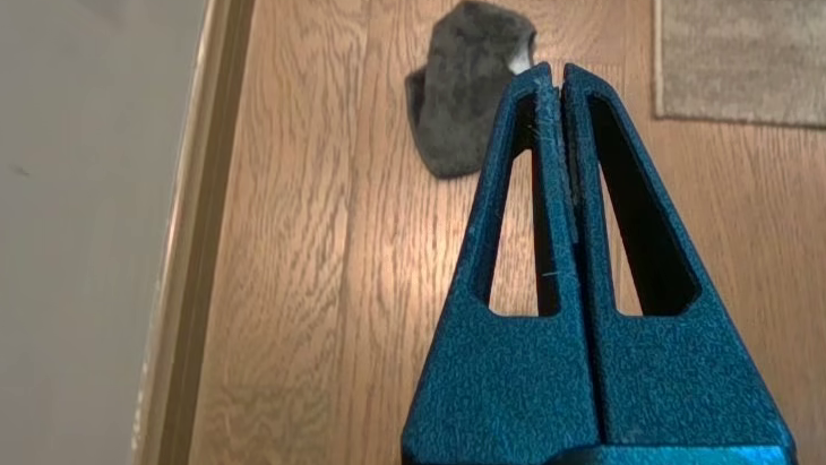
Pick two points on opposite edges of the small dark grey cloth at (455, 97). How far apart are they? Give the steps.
Actual span ≈ 16.6 cm
Endpoints: (424, 162), (500, 7)
Span in pixels = sqrt((500 - 424)^2 + (162 - 7)^2) = 173 px
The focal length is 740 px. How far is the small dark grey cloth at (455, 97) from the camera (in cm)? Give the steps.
Distance = focal length * actual span / span in pixels = 740 * 16.6 / 173 = 71.0 cm
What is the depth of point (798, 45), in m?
0.73
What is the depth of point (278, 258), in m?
0.68
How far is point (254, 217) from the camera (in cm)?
69.2
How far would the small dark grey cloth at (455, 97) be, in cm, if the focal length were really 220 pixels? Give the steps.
Distance = focal length * actual span / span in pixels = 220 * 16.6 / 173 = 21.1 cm
